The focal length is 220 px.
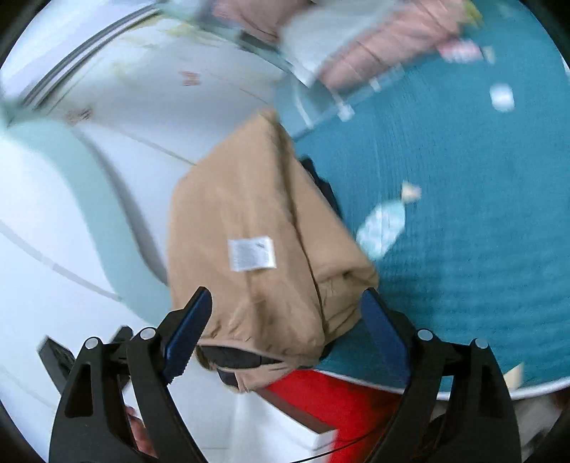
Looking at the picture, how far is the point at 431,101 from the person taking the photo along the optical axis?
12.05 inches

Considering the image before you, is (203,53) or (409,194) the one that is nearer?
(409,194)

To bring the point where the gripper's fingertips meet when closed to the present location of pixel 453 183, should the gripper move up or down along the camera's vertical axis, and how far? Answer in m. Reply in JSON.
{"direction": "up", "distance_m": 0.111}

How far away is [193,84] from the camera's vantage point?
64.1 centimetres

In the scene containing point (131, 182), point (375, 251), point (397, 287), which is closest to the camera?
point (397, 287)

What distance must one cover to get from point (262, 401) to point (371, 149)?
687 millimetres

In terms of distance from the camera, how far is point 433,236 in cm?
26.7

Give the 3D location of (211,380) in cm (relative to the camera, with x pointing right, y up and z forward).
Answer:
(-20.9, -43.0, 50.5)

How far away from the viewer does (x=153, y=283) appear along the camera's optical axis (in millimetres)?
469

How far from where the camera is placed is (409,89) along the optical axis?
35.0cm

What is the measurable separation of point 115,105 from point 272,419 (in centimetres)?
103.1

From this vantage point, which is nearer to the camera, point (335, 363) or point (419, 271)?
point (419, 271)

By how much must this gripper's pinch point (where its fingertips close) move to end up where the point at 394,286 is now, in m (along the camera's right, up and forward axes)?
(0.161, -0.043, 0.156)

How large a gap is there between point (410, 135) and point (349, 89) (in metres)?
0.173

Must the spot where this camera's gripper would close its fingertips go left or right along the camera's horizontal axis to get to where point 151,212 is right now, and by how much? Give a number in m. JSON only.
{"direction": "left", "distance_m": 0.361}

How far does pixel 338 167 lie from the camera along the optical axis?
1.577ft

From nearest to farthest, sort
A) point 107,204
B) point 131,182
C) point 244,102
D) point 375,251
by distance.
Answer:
point 375,251, point 107,204, point 131,182, point 244,102

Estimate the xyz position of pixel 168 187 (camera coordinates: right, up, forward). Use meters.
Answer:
(-0.331, 0.127, 0.563)

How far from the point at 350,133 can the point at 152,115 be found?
60.3cm

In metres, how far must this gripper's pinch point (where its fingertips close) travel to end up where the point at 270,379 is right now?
0.227

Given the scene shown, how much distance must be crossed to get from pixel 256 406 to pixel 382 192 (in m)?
0.632

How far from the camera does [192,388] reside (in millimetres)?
465

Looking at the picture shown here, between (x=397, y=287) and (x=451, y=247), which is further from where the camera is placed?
(x=397, y=287)

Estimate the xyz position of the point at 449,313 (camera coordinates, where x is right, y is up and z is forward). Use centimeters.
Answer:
(20.8, -10.2, 20.4)

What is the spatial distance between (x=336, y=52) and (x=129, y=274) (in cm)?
69.3

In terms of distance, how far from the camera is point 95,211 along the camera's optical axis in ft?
1.297

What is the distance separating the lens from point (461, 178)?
246 millimetres
